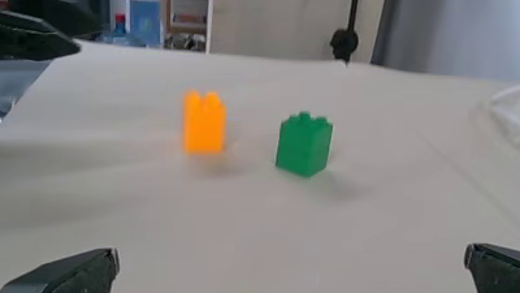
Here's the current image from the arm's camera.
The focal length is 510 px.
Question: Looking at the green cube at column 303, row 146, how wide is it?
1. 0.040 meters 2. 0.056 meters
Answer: 1. 0.040 meters

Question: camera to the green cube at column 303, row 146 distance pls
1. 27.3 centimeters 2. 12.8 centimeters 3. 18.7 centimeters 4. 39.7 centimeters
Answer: 4. 39.7 centimeters

